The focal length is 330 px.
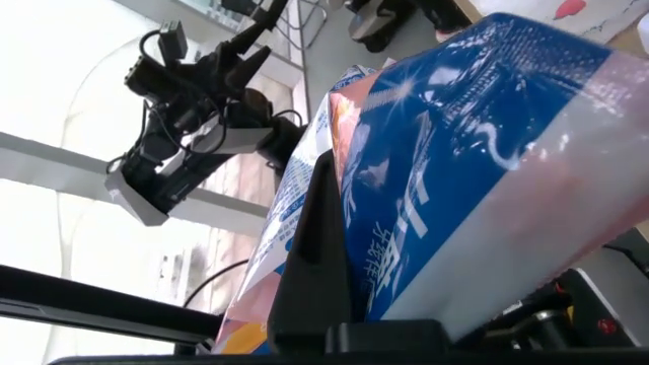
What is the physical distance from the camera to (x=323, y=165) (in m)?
0.099

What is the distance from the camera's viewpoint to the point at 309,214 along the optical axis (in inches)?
3.37

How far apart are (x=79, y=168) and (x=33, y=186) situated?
237mm

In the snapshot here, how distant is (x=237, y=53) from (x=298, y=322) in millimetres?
538

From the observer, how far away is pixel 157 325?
32.1 centimetres

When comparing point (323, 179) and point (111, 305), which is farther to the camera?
point (111, 305)

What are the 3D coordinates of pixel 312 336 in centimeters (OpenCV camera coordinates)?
(-0.2, 3.1, 6.4)

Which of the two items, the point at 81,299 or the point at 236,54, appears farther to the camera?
the point at 236,54

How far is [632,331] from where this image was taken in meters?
0.682

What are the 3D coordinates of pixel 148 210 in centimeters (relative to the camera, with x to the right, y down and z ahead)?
(-34.9, 6.0, 64.7)

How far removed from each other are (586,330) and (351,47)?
230.9 cm

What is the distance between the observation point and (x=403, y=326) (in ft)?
0.199

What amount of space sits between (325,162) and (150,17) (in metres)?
3.489

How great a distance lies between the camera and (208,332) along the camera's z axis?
35.9 cm

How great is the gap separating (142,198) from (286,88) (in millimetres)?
2815

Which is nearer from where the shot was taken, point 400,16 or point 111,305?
point 111,305

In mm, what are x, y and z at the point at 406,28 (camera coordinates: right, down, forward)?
(500, -925, 1994)

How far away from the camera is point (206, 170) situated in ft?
1.985

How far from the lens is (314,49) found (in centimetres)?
316.8

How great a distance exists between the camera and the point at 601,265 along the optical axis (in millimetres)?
764

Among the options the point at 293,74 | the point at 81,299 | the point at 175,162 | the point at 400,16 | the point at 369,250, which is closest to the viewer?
the point at 369,250

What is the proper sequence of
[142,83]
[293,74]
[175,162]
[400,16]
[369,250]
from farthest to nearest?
[293,74], [400,16], [175,162], [142,83], [369,250]

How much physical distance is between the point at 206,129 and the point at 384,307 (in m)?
0.531
